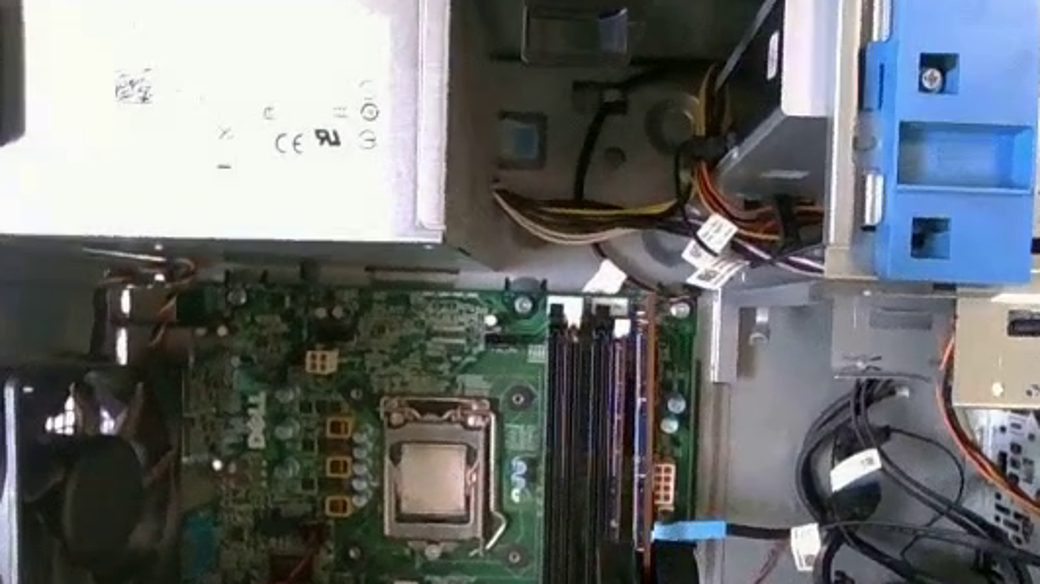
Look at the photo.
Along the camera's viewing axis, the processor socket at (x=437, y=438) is 35.6 cm out.
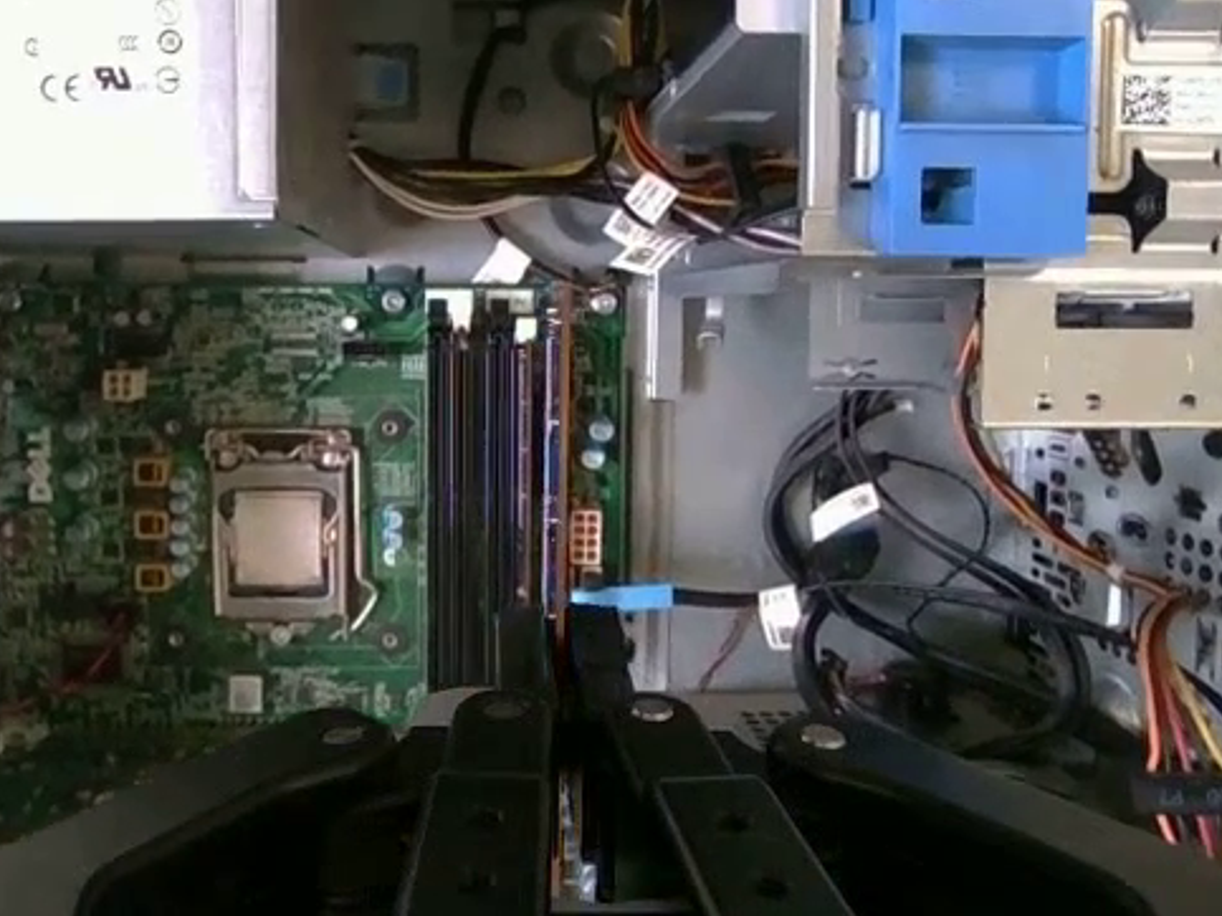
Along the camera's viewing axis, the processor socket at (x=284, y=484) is 34.3 cm out.
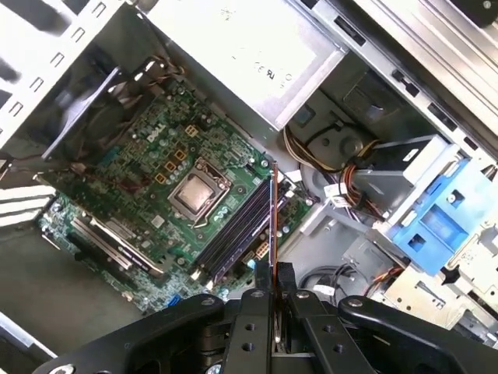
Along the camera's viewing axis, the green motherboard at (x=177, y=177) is 37.1 cm out.
